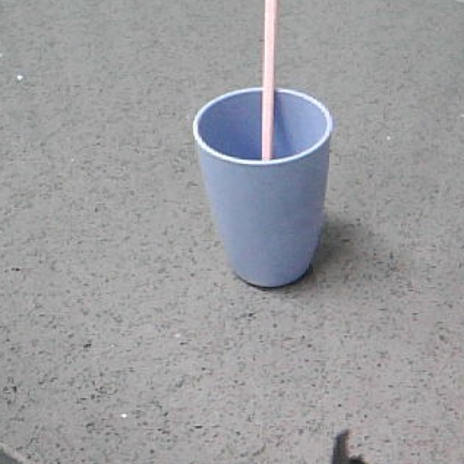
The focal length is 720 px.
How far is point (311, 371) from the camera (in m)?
0.420
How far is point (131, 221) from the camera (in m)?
0.513
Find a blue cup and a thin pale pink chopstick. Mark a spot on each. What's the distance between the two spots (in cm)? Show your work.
Blue cup: at (267, 202), depth: about 40.1 cm
Thin pale pink chopstick: at (270, 117), depth: about 43.1 cm
Difference in the image plane: about 5.6 cm
Depth difference = 43.1 - 40.1 = 3.0 cm
Total distance = sqrt(difference in the image plane^2 + depth difference^2) = sqrt(5.6^2 + 3.0^2) = 6.4 cm
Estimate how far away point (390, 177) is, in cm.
55.2
